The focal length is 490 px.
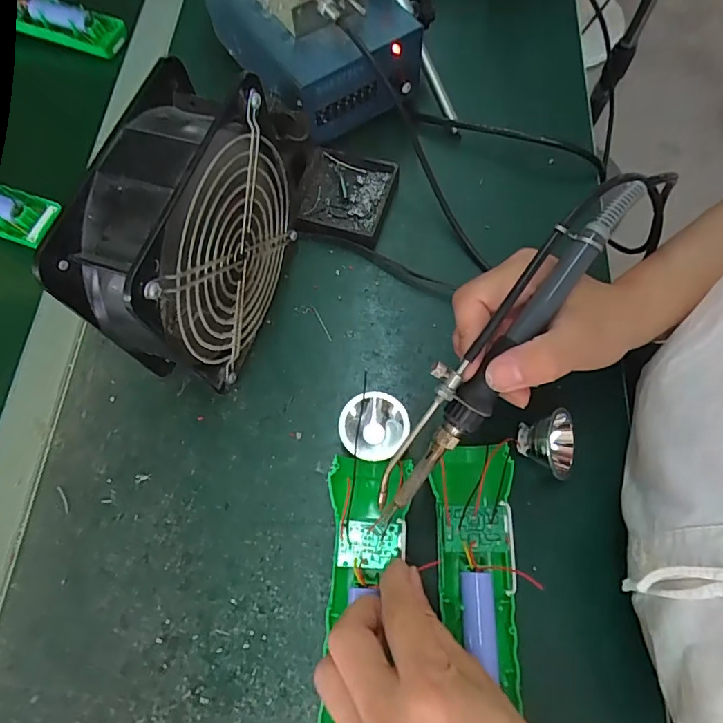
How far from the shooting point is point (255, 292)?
328mm

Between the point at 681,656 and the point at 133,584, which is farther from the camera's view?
the point at 133,584

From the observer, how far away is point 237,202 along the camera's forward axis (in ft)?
0.885

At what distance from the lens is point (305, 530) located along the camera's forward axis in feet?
1.019

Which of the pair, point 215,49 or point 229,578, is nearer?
point 229,578

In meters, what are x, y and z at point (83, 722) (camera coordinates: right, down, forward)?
(-0.156, 0.203, 0.273)

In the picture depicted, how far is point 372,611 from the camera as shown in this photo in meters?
0.240

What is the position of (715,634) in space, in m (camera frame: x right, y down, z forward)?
(0.148, 0.114, 0.203)

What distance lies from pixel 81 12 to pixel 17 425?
334mm

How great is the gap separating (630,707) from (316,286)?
1.069ft

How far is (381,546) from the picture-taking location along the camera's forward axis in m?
0.283

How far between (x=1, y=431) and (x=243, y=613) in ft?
0.652

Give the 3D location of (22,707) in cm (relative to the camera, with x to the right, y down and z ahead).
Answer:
(-19.1, 19.5, 27.5)

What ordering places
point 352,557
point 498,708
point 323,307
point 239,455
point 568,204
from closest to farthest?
point 498,708
point 352,557
point 239,455
point 323,307
point 568,204

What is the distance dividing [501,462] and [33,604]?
29.5 cm

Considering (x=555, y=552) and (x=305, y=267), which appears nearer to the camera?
(x=555, y=552)

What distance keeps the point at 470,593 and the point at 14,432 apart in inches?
12.05

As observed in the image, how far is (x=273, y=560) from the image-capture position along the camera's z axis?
0.999 ft

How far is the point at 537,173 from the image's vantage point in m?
0.416

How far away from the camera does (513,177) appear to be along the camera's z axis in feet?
1.396

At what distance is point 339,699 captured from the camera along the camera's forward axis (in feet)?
0.708

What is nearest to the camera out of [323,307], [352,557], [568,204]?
[352,557]

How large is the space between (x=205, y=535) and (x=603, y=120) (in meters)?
1.059
